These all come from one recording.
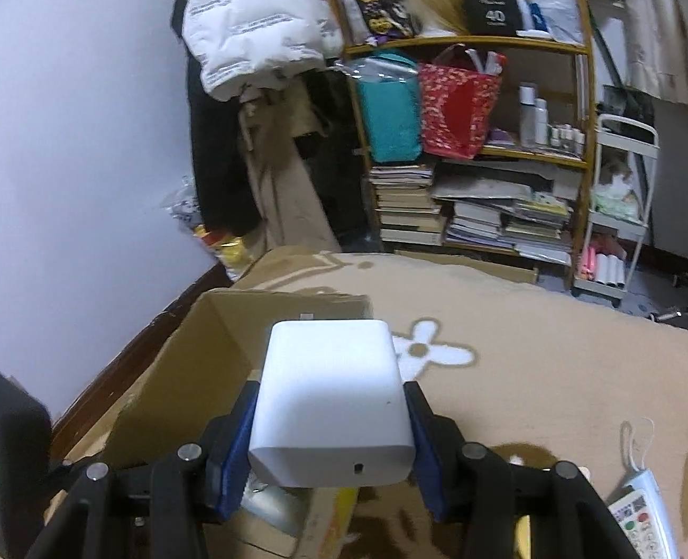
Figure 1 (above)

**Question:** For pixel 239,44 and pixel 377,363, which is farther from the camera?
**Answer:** pixel 239,44

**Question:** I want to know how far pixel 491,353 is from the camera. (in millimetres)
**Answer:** 296

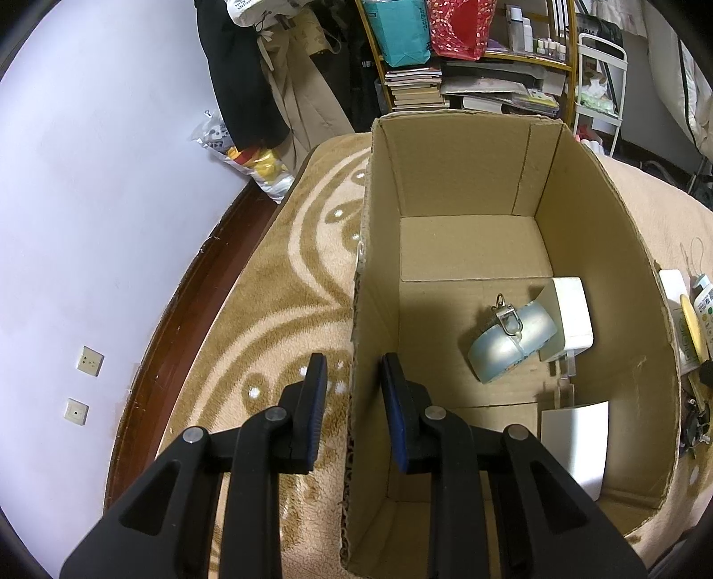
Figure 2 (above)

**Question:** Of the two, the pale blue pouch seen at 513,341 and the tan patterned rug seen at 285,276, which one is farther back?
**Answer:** tan patterned rug

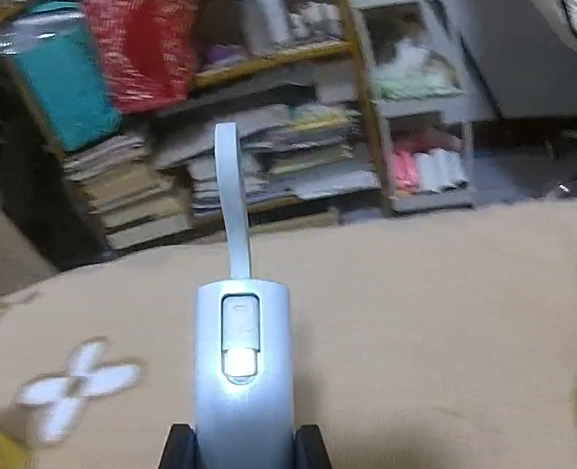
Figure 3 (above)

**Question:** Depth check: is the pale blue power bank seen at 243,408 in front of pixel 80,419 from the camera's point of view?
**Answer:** Yes.

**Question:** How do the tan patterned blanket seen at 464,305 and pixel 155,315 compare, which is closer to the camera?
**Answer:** tan patterned blanket seen at 464,305

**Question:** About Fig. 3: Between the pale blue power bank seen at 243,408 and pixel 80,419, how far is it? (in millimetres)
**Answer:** 210

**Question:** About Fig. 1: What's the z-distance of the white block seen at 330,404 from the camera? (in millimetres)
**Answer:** 98

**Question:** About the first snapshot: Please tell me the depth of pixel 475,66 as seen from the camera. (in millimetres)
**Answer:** 628

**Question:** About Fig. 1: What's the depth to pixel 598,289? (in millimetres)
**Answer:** 811

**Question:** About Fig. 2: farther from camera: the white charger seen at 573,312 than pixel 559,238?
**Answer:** No.

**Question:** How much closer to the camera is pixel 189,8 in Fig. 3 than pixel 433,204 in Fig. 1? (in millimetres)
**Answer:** 220

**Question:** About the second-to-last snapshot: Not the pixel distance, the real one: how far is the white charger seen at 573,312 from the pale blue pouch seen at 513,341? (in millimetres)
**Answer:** 50

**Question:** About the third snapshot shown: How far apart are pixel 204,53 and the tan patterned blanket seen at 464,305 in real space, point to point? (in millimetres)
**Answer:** 842

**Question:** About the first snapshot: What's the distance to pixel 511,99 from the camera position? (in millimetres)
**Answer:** 806

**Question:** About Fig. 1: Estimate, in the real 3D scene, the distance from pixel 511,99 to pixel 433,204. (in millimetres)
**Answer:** 445

